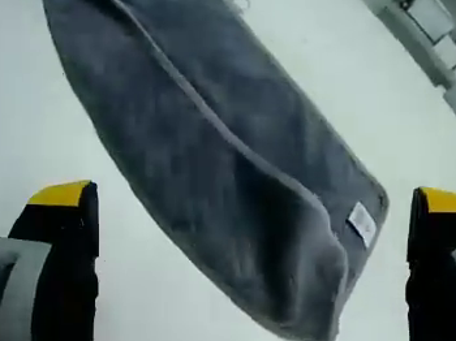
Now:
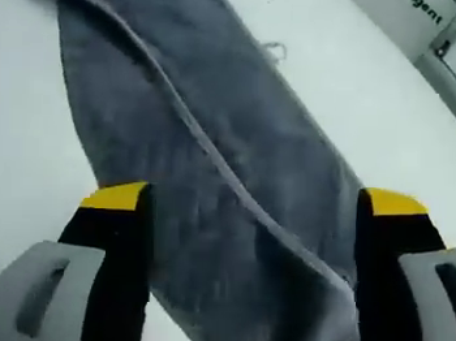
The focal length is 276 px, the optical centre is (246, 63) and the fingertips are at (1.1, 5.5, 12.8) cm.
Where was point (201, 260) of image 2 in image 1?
[191, 186]
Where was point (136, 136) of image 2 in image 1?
[124, 84]
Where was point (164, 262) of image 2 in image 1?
[159, 191]
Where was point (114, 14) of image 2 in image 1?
out of view
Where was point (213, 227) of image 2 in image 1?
[198, 156]
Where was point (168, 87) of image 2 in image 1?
[147, 40]
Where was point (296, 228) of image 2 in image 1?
[270, 154]
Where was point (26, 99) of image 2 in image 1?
[21, 64]
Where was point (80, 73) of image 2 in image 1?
[67, 35]
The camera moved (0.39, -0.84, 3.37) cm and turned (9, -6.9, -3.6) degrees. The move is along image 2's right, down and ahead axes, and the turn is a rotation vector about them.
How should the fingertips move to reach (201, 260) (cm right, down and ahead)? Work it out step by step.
Match in image 1: (191, 186)
Lens distortion: too large to triangulate
Depth by eye ≈ 14.6 cm
Right of the camera ≈ -3.0 cm
Down from the camera ≈ 13.1 cm
Offset = (right, down, depth) - fingertips = (-3.0, 13.1, 14.6) - (1.1, 5.5, 12.8) = (-4.1, 7.6, 1.8) cm
Is that point where the fingertips would close? no
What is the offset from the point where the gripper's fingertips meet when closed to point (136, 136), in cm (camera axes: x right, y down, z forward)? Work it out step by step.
Match in image 1: (124, 84)
Lens distortion: large, but it has little effect on this depth
Corrected for the turn = (124, 84) rotated by (-9, 6.9, 3.6) degrees = (157, 120)
Parallax in x = 157 - 136 = 21 px
Pixels from centre = 157 - 246 = -89 px
Depth = (focal length · move right - pixels from centre · move ahead) / parallax = (276 · 0.39 - (-89) · 3.37) / 21 = (107.64 - (-299.93)) / 21 = 407.57 / 21 = 19.4 cm
Right of the camera ≈ -8.4 cm
Down from the camera ≈ 5.6 cm
Offset = (right, down, depth) - fingertips = (-8.4, 5.6, 19.4) - (1.1, 5.5, 12.8) = (-9.5, 0.1, 6.6) cm
Is that point where the fingertips would close? no
